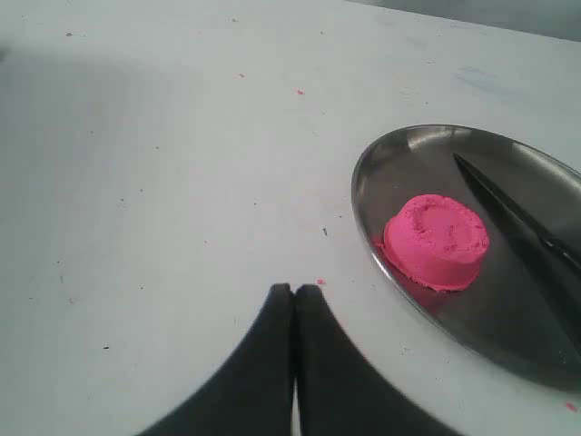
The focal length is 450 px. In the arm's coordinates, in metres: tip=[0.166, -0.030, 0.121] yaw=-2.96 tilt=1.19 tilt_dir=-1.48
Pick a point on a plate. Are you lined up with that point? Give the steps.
Plate: pixel (381, 169)
Spot straight below the gripper: below the image
Offset right in the image ≈ 0.110 m
Offset up in the image ≈ 0.237 m
Image right, in the arm's axes = (cos(yaw), sin(yaw)) = (cos(-2.96), sin(-2.96)) = (-0.984, -0.181)
Image up, in the arm's axes = (-sin(yaw), cos(yaw)) = (0.181, -0.984)
Move = offset right * image right + offset up * image up = 0.110 * (-0.984, -0.181) + 0.237 * (0.181, -0.984) = (-0.065, -0.253) m
New position = tip + move = (0.166, -0.030) + (-0.065, -0.253) = (0.101, -0.283) m
Length of the move = sqrt((-0.065)^2 + (-0.253)^2) = 0.261 m
Lined up (within 0.02 m)? 0.261 >= 0.02, so no
